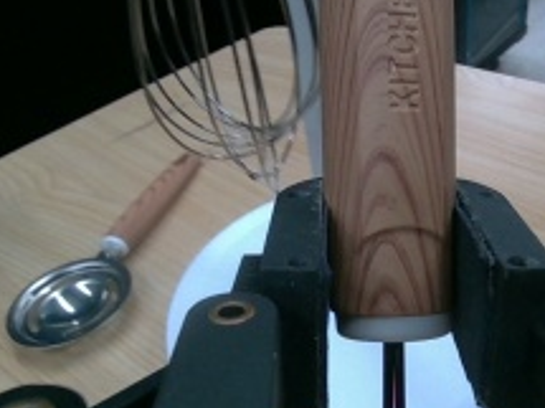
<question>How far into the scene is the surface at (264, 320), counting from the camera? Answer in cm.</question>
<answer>7.1 cm</answer>
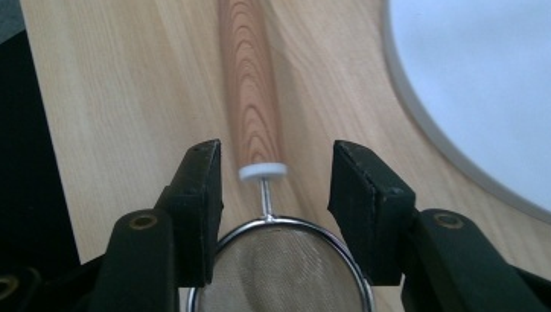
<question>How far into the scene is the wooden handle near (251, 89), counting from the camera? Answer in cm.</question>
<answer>14.0 cm</answer>
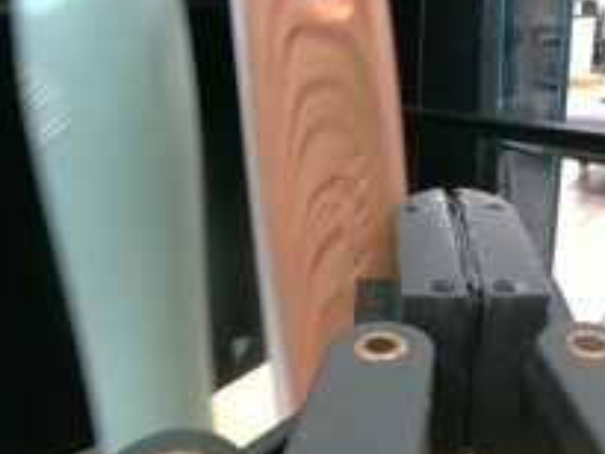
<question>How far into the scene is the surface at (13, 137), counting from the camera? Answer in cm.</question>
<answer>111.9 cm</answer>
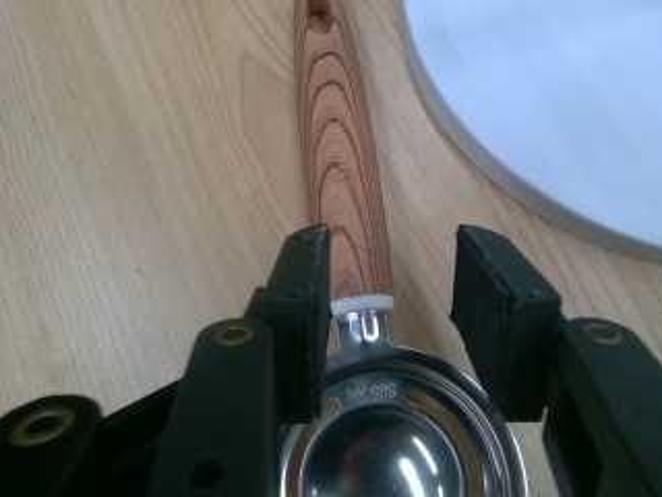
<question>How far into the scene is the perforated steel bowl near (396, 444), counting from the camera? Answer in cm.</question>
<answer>9.6 cm</answer>
